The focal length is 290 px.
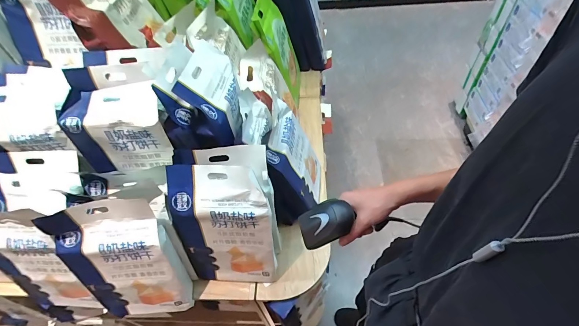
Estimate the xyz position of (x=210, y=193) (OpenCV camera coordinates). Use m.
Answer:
(-0.165, 0.063, 0.609)

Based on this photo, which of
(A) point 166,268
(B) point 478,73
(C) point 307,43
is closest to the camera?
(A) point 166,268

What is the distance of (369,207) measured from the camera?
1.640ft

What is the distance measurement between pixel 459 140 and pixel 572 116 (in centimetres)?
204.6

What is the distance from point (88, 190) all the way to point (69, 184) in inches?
1.55

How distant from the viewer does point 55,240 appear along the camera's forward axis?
0.601 metres

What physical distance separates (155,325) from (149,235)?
0.749 m

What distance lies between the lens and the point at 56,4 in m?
0.623

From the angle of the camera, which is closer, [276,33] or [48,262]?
[48,262]

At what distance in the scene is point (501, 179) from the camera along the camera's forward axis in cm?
24.5

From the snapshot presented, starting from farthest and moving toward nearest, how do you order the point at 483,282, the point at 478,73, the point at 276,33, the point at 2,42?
the point at 478,73 → the point at 276,33 → the point at 2,42 → the point at 483,282

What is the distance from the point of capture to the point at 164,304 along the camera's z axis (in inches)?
28.45

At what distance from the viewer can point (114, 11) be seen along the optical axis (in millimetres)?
735

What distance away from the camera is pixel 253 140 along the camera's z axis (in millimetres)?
718

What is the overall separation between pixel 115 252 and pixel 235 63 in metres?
0.585

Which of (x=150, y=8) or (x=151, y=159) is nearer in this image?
(x=151, y=159)

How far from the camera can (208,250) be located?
27.57 inches

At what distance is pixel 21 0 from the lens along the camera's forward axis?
0.708 metres

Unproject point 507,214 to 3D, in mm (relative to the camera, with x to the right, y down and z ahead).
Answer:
(169, 40, 226)

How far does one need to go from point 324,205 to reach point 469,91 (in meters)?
1.891

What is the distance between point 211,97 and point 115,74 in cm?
21.2

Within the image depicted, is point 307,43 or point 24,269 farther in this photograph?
point 307,43

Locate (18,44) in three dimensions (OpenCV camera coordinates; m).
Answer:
(-0.693, -0.303, 0.745)
